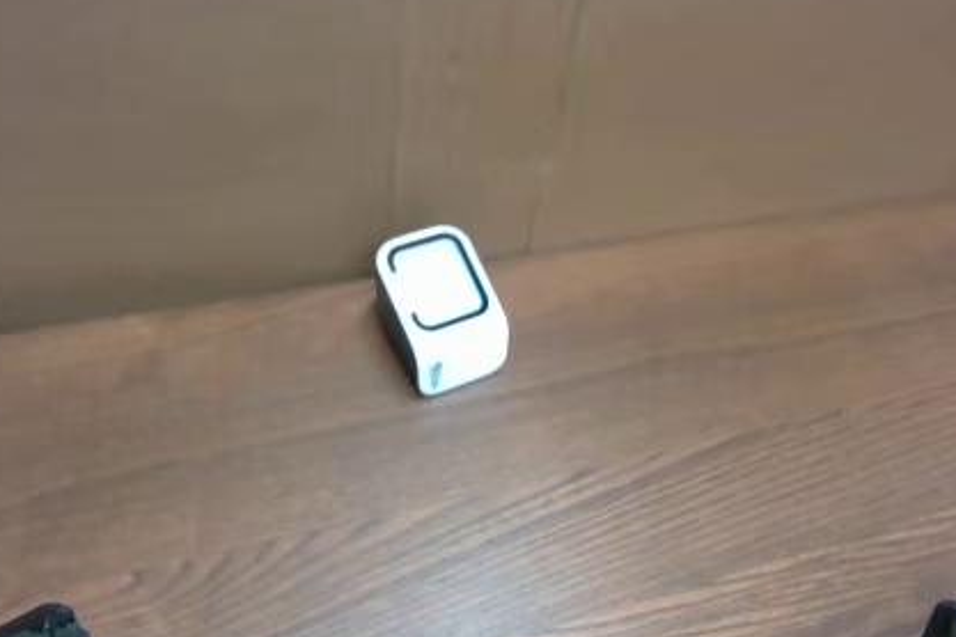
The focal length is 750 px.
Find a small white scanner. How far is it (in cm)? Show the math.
Pixel: (441, 310)
Edge pixels: (408, 235), (470, 380)
Apparent span = √((470 - 408)² + (380 - 235)²) = 158 px
Physical span ≈ 13.9 cm
Depth = focal length · physical span / apparent span = 750 · 13.9 / 158 = 66.0 cm
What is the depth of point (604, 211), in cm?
77.3
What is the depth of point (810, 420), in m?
0.703
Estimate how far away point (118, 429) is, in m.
0.617
